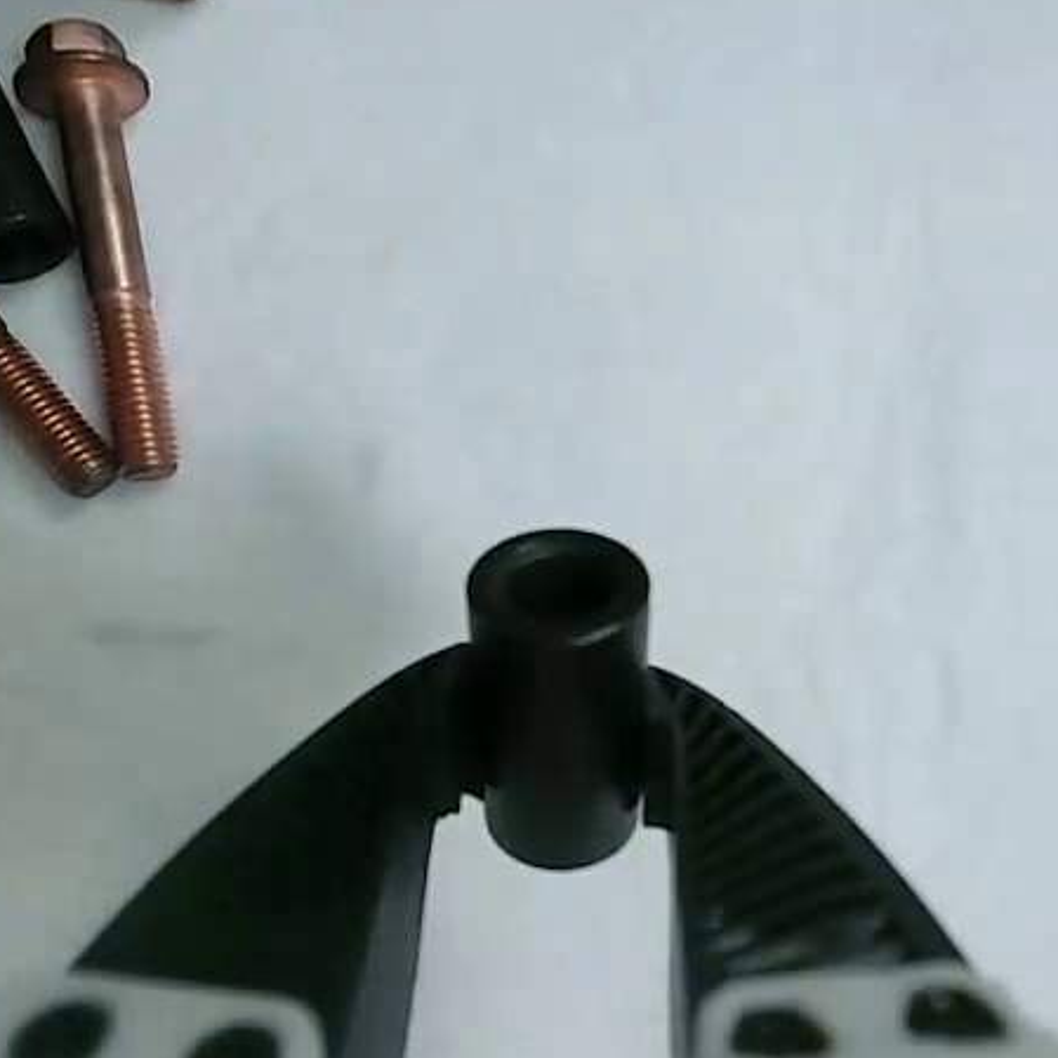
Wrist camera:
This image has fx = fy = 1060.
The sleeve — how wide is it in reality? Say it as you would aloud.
Two centimetres.
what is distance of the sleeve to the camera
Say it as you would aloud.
Eleven centimetres.
